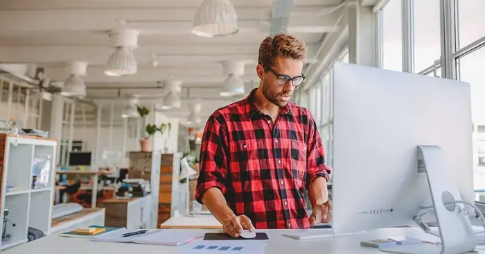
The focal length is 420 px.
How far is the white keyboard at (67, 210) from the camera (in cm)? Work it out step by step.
Endpoints: (51, 216), (83, 207)
Real size ≈ 37.5 cm
Size in pixels = √((83 − 51)² + (216 − 207)²) = 33 px
Depth = focal length × real size ÷ size in pixels = 420 × 37.5 ÷ 33 = 477.3 cm
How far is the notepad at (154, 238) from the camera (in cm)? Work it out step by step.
Endpoints: (94, 236), (198, 238)
Real size ≈ 32.8 cm
Size in pixels = √((198 − 94)² + (238 − 236)²) = 104 px
Depth = focal length × real size ÷ size in pixels = 420 × 32.8 ÷ 104 = 132.5 cm
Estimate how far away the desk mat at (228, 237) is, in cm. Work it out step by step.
Endpoints: (203, 236), (267, 236)
Real size ≈ 20.5 cm
Size in pixels = 267 − 203 = 64 px
Depth = focal length × real size ÷ size in pixels = 420 × 20.5 ÷ 64 = 134.5 cm
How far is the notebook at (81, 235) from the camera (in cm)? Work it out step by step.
Endpoints: (61, 235), (120, 228)
Real size ≈ 19.8 cm
Size in pixels = √((120 − 61)² + (235 − 228)²) = 59 px
Depth = focal length × real size ÷ size in pixels = 420 × 19.8 ÷ 59 = 140.9 cm
